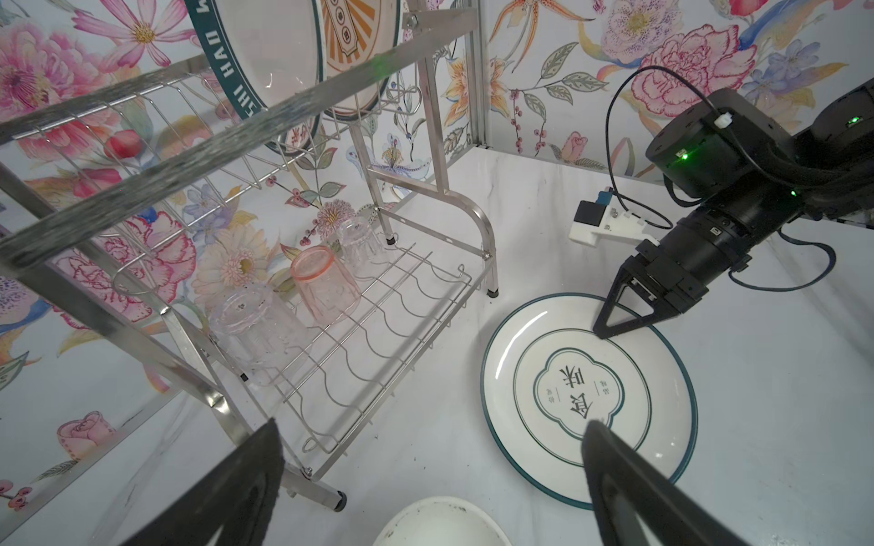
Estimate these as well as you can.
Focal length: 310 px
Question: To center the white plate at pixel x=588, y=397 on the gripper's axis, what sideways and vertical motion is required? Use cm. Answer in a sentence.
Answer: The in-plane displacement from the gripper axis to the white plate at pixel x=588, y=397 amounts to 17.9cm right and 19.2cm down.

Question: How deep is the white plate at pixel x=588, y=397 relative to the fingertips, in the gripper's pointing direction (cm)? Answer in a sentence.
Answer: The remaining forward travel before the fingers are even with the white plate at pixel x=588, y=397 is 18.3cm.

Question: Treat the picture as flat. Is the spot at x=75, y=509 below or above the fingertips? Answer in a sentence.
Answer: In the picture, the spot at x=75, y=509 is below the fingertips.

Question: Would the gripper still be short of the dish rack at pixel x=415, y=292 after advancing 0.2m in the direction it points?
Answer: Yes.

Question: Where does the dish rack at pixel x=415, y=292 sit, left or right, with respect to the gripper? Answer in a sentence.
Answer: In this image, the dish rack at pixel x=415, y=292 sits on the gripper's left.

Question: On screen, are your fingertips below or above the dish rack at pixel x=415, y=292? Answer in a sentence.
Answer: The fingertips appear below the dish rack at pixel x=415, y=292 in the 2D image.

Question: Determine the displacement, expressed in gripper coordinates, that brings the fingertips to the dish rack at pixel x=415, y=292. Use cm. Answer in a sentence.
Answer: Using the gripper's own axes, the move from the fingertips to the dish rack at pixel x=415, y=292 is 2.2cm left, 17.3cm down and 36.7cm forward.

